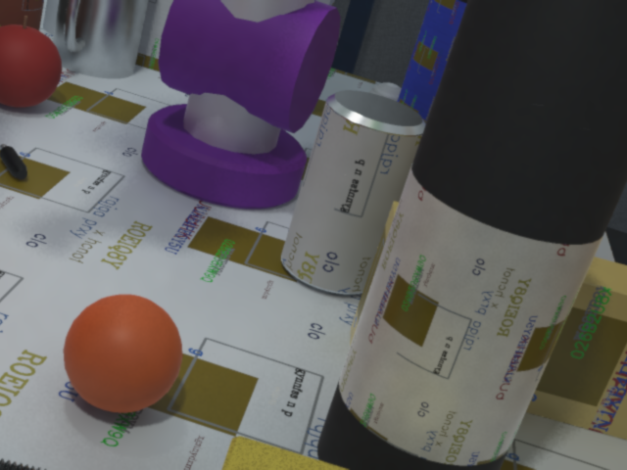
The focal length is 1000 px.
**Question:** how far away is the can seen at column 350, row 190 from the camera in this shot
a) 2.469 meters b) 0.619 meters c) 1.237 meters
**Answer:** b

**Question:** In this picture, how far from the camera is the surface at column 382, row 410?
a) 0.220 meters b) 0.450 meters c) 0.107 meters
**Answer:** b

**Question:** Does the camera see the ball seen at column 122, row 352 from a shorter distance than the plug seen at column 13, row 162?
a) No b) Yes
**Answer:** b

**Question:** Which is more close to camera, the surface at column 132, row 299 or the surface at column 447, row 38?
a) the surface at column 132, row 299 b) the surface at column 447, row 38
**Answer:** a

